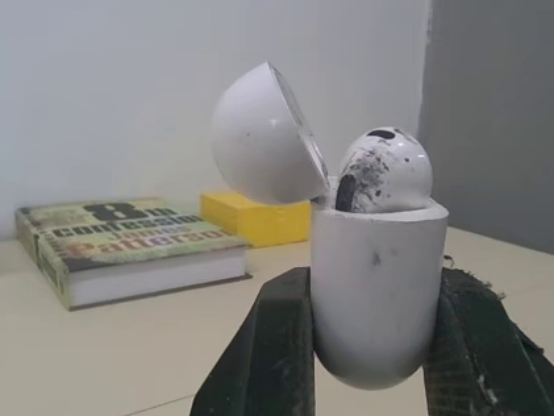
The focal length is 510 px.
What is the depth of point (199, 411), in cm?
6.4
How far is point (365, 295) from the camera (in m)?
0.07
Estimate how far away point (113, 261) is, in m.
0.45
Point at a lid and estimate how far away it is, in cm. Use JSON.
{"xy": [266, 154], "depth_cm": 7.2}
